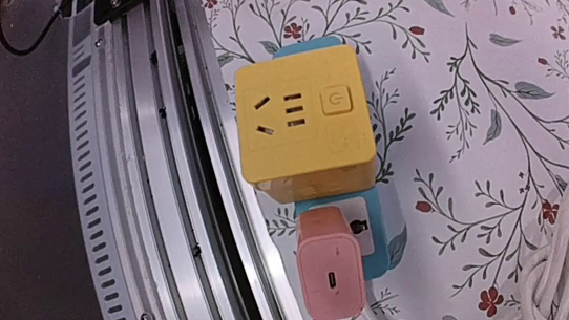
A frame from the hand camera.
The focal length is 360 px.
length estimate for the pink plug at (329, 252): 55 mm.
the pink plug at (329, 252) est. width: 27 mm.
